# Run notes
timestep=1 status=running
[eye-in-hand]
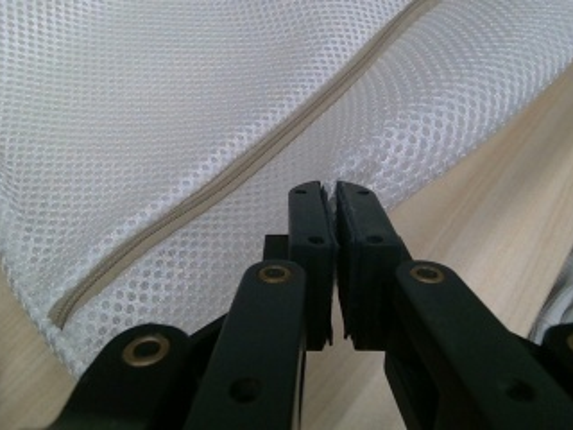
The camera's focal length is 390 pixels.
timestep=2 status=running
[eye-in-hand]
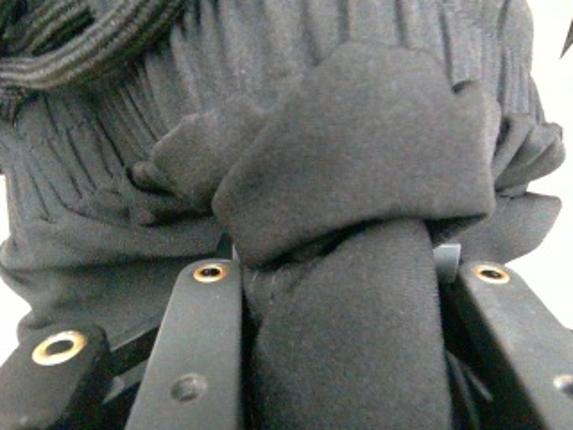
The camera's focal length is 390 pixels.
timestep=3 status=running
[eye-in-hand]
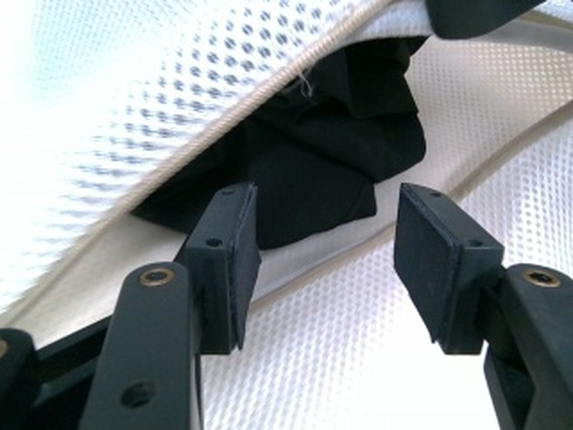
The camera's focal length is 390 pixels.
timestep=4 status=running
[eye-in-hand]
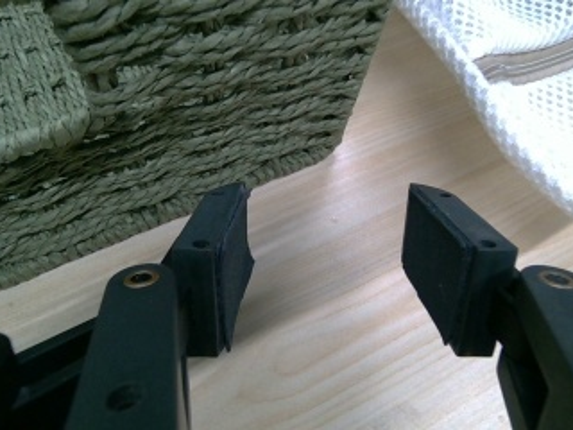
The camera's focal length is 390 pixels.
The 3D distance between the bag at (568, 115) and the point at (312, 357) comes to 18.2 centimetres.
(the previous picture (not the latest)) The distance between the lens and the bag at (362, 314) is 17.0 centimetres.
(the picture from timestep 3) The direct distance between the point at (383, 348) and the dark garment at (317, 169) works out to 8.5 centimetres.
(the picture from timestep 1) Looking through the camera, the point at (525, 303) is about 15.7 centimetres away.
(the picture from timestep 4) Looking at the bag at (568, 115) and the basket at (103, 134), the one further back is the bag.
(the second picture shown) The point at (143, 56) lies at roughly 9.7 centimetres from the camera.
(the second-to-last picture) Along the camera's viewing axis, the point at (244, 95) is 10.8 centimetres out.
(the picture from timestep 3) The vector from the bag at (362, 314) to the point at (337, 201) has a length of 5.3 centimetres.
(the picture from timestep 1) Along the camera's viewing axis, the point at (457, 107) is 12.1 centimetres out.
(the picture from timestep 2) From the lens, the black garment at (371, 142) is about 7.0 centimetres away.
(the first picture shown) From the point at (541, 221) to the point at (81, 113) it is 21.3 centimetres.
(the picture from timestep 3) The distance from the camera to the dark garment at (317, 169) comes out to 18.4 centimetres.
